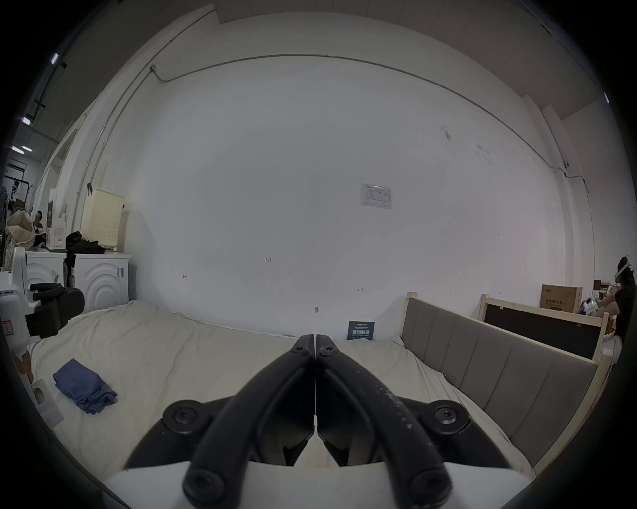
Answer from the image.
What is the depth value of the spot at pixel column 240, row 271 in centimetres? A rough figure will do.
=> The depth is 118 cm.
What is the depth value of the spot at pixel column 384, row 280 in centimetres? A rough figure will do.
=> The depth is 120 cm.
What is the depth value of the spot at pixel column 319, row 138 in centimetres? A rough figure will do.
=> The depth is 122 cm.
